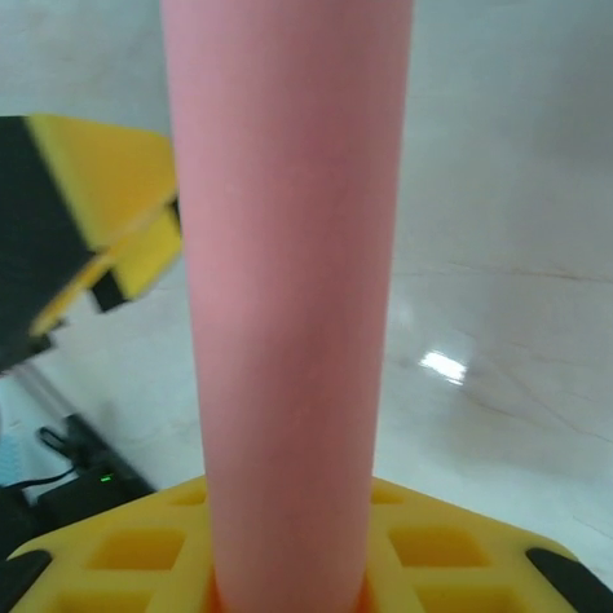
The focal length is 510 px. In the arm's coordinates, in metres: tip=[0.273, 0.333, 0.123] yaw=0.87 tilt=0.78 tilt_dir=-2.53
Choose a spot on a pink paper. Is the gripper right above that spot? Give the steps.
Pink paper: pixel (287, 82)
Where the gripper would land: (517, 340)
Offset right in the image: about 0.026 m (measured parallel to the ground, though from here the point appears left of the landing spot)
Offset up in the image: about 0.064 m
Image right, in the arm's axes = (cos(yaw), sin(yaw)) = (cos(0.87), sin(0.87)) = (0.645, 0.764)
Image up, in the arm's axes = (-sin(yaw), cos(yaw)) = (-0.764, 0.645)
Move = offset right * image right + offset up * image up = 0.026 * (0.645, 0.764) + 0.064 * (-0.764, 0.645) = (-0.032, 0.061) m
Goal = tip + move = (0.273, 0.333) + (-0.032, 0.061) = (0.241, 0.394) m
Length of the move = sqrt((-0.032)^2 + 0.061^2) = 0.069 m
Lined up (within 0.02 m)? 0.069 >= 0.02, so no
